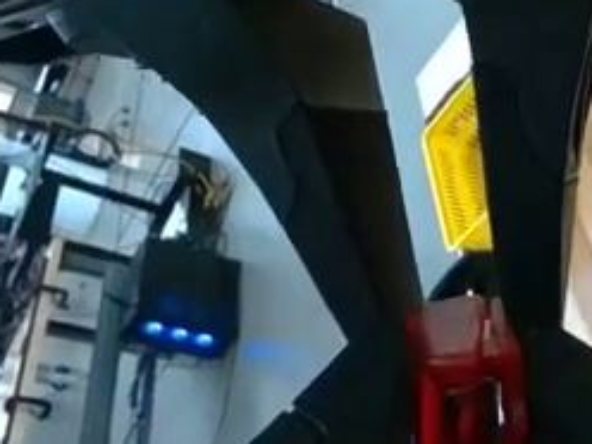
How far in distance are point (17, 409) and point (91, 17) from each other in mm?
3549

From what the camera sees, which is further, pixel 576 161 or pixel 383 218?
pixel 383 218

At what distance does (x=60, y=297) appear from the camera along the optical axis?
12.226 feet

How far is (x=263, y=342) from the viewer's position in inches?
133.21

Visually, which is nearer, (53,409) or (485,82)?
(485,82)

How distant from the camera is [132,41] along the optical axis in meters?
0.108

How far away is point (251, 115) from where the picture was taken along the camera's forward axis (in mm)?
112

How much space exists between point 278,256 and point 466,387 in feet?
11.285

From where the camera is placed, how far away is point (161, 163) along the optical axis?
4614mm

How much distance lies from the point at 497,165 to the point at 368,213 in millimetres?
25

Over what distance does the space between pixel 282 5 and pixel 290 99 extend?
17 mm

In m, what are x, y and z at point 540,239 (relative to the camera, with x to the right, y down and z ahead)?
(0.033, 0.002, 0.101)

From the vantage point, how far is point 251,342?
11.596 ft

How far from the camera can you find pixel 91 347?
3.726 m

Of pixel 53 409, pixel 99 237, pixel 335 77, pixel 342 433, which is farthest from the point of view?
pixel 99 237

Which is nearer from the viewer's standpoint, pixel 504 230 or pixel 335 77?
pixel 504 230

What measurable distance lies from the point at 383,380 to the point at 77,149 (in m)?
4.635

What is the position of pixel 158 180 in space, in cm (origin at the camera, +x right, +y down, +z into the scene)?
(-76.2, -23.8, 457.1)

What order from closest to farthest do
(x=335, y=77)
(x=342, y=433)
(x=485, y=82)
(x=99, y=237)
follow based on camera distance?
(x=342, y=433) → (x=485, y=82) → (x=335, y=77) → (x=99, y=237)

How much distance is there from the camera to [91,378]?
361.1 cm

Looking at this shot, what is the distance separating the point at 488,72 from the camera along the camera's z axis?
97mm

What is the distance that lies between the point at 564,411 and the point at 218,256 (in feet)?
12.547

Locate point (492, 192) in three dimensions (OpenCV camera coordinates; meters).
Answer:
(0.026, -0.004, 0.101)
